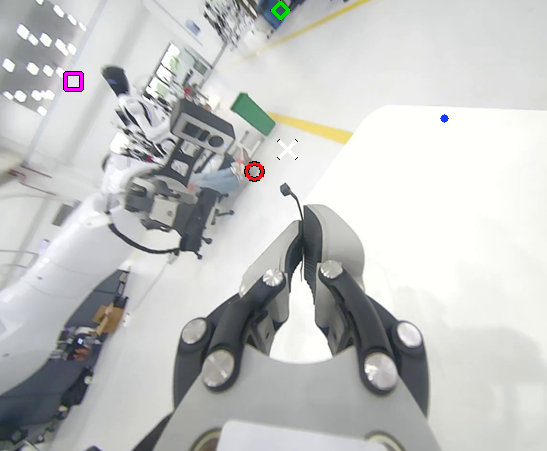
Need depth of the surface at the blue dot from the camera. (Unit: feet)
1.0 ft
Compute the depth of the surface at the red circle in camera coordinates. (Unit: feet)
7.9 ft
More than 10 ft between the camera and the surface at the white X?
no
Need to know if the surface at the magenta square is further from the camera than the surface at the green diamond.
yes
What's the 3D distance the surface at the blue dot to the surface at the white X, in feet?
6.0 ft
